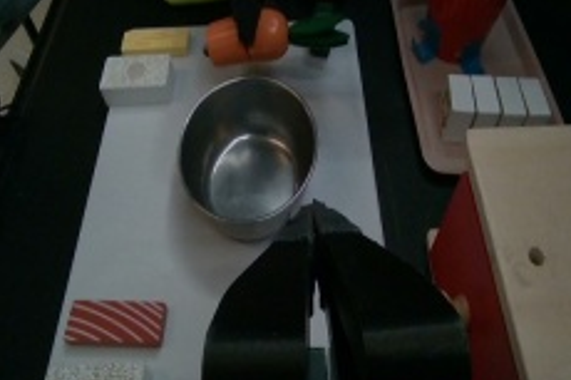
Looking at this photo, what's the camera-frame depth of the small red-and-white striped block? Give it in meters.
0.297

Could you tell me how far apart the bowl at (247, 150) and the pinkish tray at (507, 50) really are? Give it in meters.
0.312

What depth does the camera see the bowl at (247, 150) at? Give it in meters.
0.380

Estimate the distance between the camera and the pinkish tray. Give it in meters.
0.446

